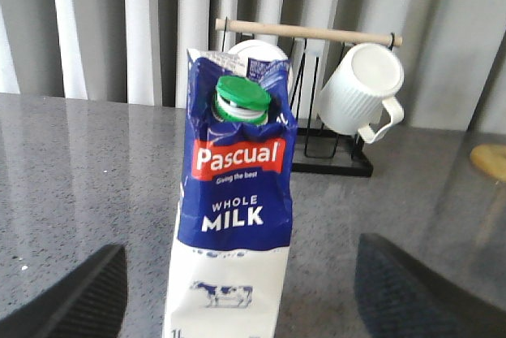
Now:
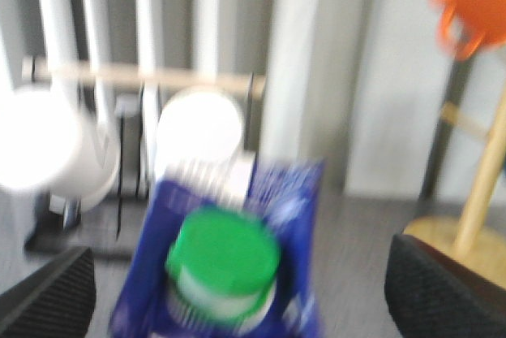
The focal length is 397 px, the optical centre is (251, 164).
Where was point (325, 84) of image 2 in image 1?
[408, 39]
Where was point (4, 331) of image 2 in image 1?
on the gripper
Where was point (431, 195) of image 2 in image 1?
[475, 130]
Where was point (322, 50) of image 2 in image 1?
[411, 11]
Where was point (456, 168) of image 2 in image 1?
[497, 108]
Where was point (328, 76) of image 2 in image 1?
[410, 33]
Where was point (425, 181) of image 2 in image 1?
[472, 119]
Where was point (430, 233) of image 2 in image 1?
[484, 156]
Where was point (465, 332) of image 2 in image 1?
on the gripper
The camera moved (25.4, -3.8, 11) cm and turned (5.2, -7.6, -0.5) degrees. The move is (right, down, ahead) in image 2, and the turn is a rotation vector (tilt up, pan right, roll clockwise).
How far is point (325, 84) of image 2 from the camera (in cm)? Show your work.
Same point in image 1: (408, 39)
Lens distortion: small
Corrected for the turn = (408, 39) rotated by (-5.2, 7.6, 0.5) degrees = (469, 73)
Disparity in x = 469 - 325 = 144 px
Pixels from centre = 469 - 251 = 218 px
Depth = (focal length * move right - pixels from centre * move ahead) / disparity = (397 * 25.4 - 218 * 11) / 144 = (10083.8 - 2398) / 144 = 7685.8 / 144 = 53.4 cm
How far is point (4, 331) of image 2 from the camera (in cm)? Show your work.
Same point in image 1: it moves with the camera, so can't triangulate
Depth by eye ≈ 6.4 cm
